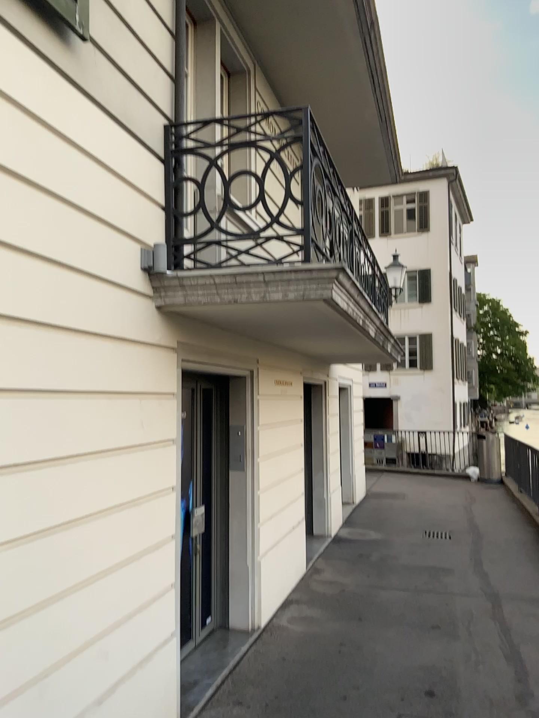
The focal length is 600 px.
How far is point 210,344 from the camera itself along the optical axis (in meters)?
4.24

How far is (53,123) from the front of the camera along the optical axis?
97.7 inches

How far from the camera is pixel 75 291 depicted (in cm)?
261

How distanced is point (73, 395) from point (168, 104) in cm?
194

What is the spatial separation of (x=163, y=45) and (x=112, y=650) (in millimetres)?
3278

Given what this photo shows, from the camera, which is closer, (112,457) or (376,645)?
(112,457)

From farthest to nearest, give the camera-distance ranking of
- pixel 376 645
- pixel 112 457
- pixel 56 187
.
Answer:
pixel 376 645 → pixel 112 457 → pixel 56 187

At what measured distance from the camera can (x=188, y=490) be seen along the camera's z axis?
4.74 metres

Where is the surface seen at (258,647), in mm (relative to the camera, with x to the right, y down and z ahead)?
(-94, 2213, 4551)

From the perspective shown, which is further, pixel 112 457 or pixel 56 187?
pixel 112 457

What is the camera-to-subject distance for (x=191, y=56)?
461 centimetres

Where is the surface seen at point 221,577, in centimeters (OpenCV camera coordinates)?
(-40, 181, 489)

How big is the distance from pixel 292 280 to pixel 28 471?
5.16 ft

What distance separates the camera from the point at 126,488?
9.84 ft

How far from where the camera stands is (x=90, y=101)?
276cm

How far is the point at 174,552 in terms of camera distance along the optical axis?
3393mm

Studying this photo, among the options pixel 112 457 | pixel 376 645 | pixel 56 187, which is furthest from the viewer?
pixel 376 645

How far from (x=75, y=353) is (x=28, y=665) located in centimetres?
122

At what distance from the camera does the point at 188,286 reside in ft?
10.5

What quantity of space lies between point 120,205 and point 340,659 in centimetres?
351

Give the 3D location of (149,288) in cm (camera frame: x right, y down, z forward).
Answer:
(-67, -37, 327)

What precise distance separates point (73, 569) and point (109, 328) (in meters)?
1.09
